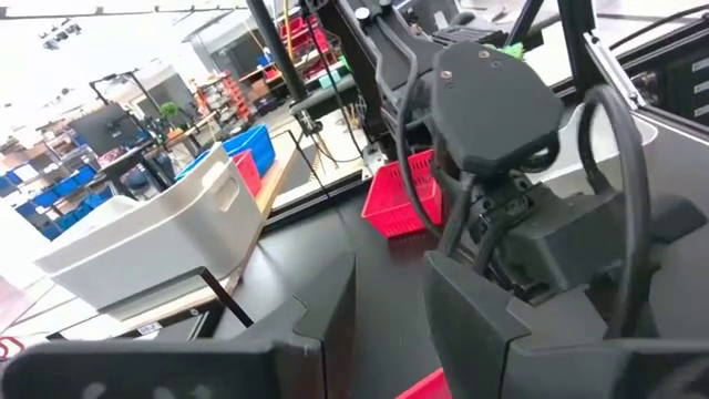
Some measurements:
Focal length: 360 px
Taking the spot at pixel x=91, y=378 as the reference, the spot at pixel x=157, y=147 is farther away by 3.84 m.
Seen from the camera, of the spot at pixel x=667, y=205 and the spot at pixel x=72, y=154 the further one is the spot at pixel x=72, y=154.
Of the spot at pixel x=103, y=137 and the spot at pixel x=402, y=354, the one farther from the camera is the spot at pixel x=103, y=137.
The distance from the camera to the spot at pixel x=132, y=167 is 3.72 m.
